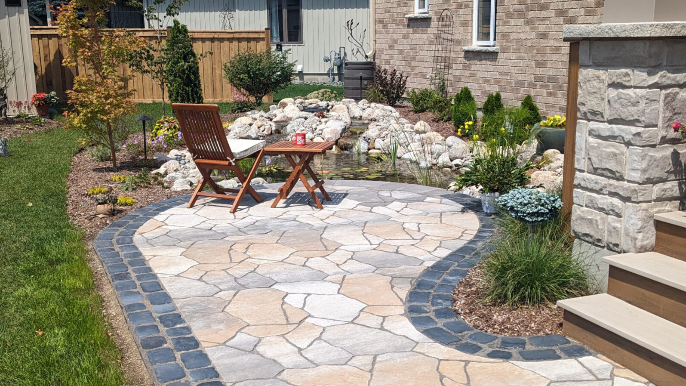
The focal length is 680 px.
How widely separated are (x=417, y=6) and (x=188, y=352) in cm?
1195

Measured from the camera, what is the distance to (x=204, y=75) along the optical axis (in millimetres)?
16741

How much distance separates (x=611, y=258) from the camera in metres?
3.92

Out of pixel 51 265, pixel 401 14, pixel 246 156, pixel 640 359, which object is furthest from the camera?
pixel 401 14

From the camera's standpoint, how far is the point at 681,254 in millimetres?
3861

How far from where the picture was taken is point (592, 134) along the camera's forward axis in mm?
4253

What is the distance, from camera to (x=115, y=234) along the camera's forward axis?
6081 mm

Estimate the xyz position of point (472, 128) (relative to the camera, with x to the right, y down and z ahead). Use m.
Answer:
(2.07, -1.02, 10.78)

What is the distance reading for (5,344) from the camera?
3.93m

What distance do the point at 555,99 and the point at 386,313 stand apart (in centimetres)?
750

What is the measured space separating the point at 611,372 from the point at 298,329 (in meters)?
1.75

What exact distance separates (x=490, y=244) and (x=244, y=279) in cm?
192

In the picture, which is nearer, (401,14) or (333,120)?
(333,120)

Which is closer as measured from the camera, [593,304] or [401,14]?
[593,304]

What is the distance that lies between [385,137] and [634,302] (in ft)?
24.9

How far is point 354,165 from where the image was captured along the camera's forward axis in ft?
32.5

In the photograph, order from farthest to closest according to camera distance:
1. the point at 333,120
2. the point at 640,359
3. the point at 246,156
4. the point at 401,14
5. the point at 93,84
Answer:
the point at 401,14 → the point at 333,120 → the point at 93,84 → the point at 246,156 → the point at 640,359

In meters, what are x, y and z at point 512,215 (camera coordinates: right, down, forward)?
(1.23, 0.17, 4.92)

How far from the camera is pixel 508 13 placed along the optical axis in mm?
11578

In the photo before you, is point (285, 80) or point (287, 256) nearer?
point (287, 256)

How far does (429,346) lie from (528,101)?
7.51 m

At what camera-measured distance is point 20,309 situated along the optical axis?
4.42m

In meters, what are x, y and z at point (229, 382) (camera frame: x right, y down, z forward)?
(-0.57, 0.96, 3.43)
